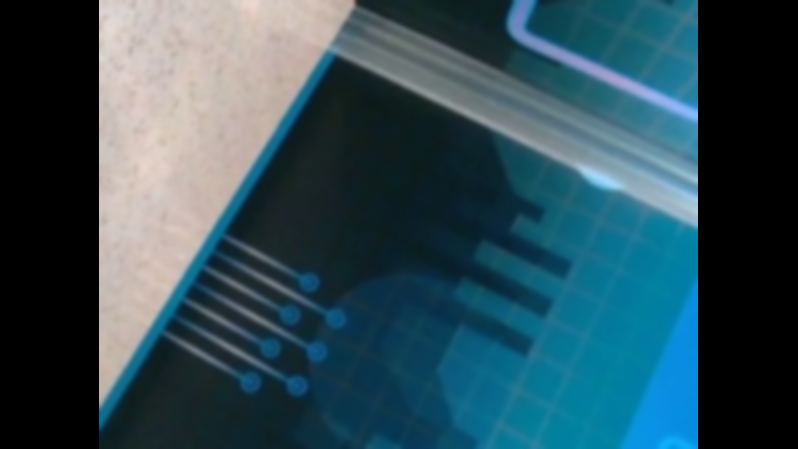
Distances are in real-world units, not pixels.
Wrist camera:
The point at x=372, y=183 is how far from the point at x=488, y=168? Roughly 11.7 cm
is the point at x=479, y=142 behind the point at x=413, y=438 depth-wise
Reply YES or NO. YES
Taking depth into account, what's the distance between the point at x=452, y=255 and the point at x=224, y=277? Roughly 22.0 cm
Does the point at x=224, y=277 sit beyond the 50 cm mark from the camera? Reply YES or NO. YES
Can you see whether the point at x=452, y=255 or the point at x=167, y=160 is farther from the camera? The point at x=452, y=255
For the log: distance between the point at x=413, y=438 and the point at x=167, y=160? Roughly 34.4 cm
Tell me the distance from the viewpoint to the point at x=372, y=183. Roughly 76.5 cm
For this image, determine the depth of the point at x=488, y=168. Roughly 78.3 cm
